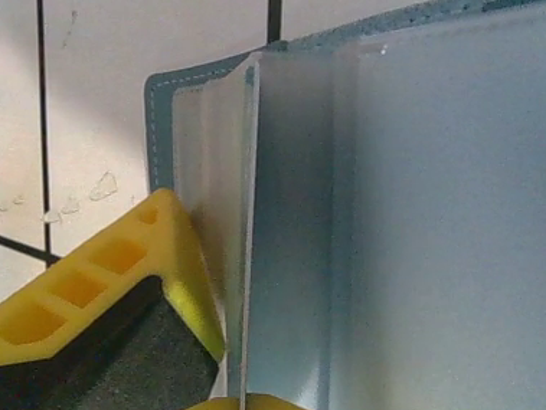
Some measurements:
How long would a straight line from the thin pale sheet at pixel x=245, y=229 to the holder at pixel x=487, y=156 be, in centimetres?

approx. 4.3 cm

how far away is the spot at pixel x=529, y=312 from the spot at pixel x=262, y=263
[centimetres]

approx. 4.8 cm

Please give distance of the spot at pixel x=0, y=366 from the spot at pixel x=366, y=97. [centimetres]

approx. 8.1 cm

The thin pale sheet at pixel x=245, y=229 is how far from the camera, in centimetres?

approx. 10.2 cm

Determine whether the spot at pixel x=262, y=263 is located at a distance greater than 20 cm from the camera. (yes/no)

no

In terms of distance to the camera, which is greater: the spot at pixel x=378, y=278 or the spot at pixel x=13, y=107?

the spot at pixel x=13, y=107

From where the camera stands, is the spot at pixel x=179, y=179 or the spot at pixel x=366, y=97 closer?

the spot at pixel x=366, y=97

